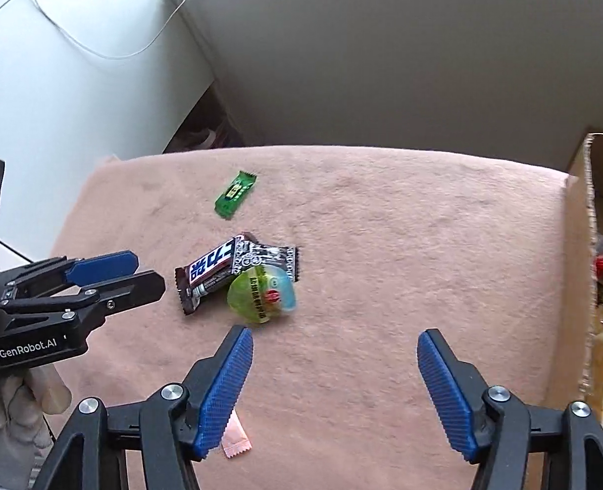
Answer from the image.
**Question:** Which of the two, the surface at (568, 203) or the surface at (125, 35), is further from the camera? Reply in plain English.
**Answer:** Ranking the surface at (568, 203) and the surface at (125, 35) by depth, the farther comes out as the surface at (125, 35).

**Question:** Looking at this photo, what's the depth of the surface at (216, 196), in mm? Reply in plain English.
**Answer:** The surface at (216, 196) sits 290 millimetres from the camera.

**Question:** Range to the surface at (553, 219), in mm? Reply in plain English.
**Answer:** The distance between the camera and the surface at (553, 219) comes out to 174 millimetres.

**Question:** Say the depth of the surface at (237, 86). Use mm. Reply in plain English.
**Answer:** The surface at (237, 86) appears at a camera distance of 736 millimetres.

